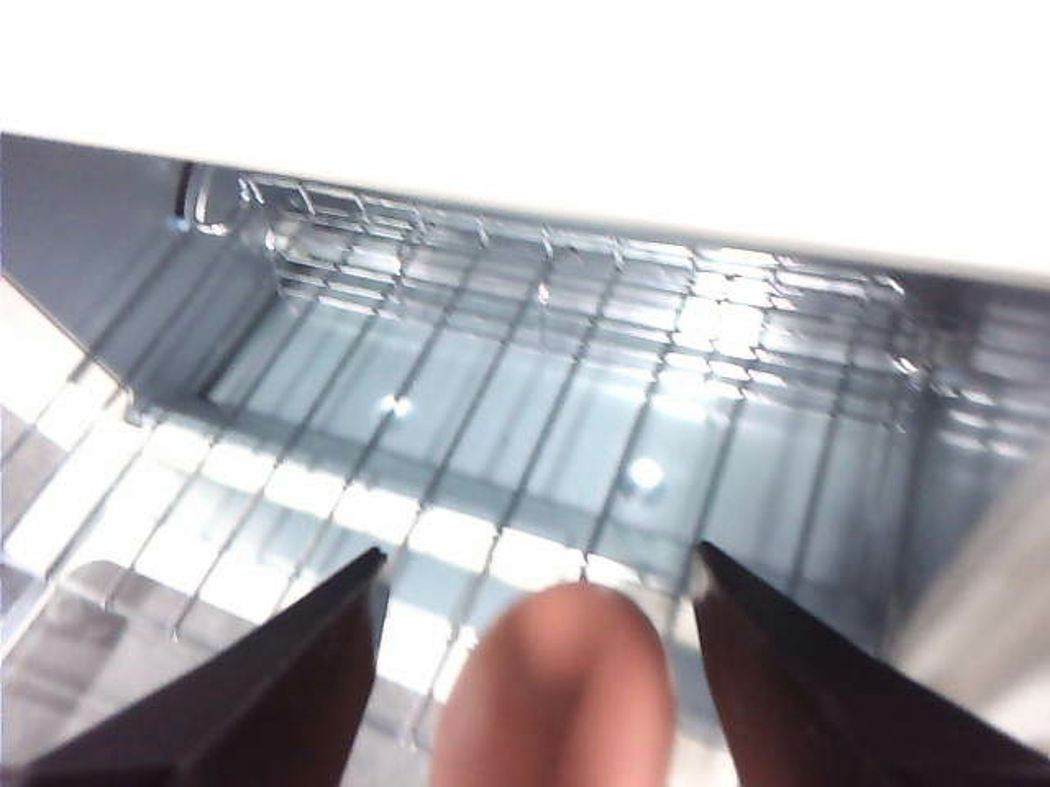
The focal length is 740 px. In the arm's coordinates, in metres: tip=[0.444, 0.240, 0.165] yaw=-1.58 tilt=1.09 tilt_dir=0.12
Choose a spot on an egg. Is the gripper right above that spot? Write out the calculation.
Egg: at (558, 691)
Going straight down, the gripper lands at: (558, 599)
Error right in the image ≈ 0.000 m
Error up in the image ≈ -0.017 m
Image right, in the arm's axes = (cos(yaw), sin(yaw)) = (cos(-1.58), sin(-1.58)) = (-0.009, -1.000)
Image up, in the arm's axes = (-sin(yaw), cos(yaw)) = (1.000, -0.009)
Move = error right × image right + error up × image up = 0.000 × (-0.009, -1.000) + (-0.017) × (1.000, -0.009) = (-0.017, 0.000) m
New position = tip + move = (0.444, 0.240) + (-0.017, 0.000) = (0.427, 0.240) m
Length of the move = √((-0.017)² + 0.000²) = 0.017 m
Lined up (within 0.02 m)? 0.017 < 0.02, so yes
